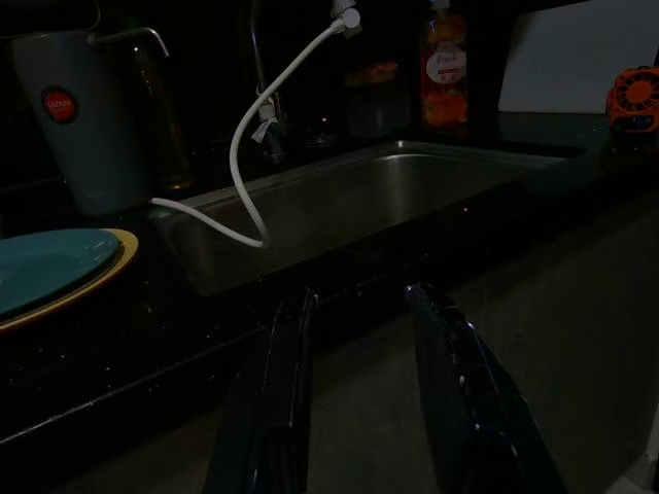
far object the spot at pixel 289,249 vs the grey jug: The spot at pixel 289,249
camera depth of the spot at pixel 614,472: 837 millimeters
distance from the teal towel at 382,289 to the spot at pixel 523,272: Not in view
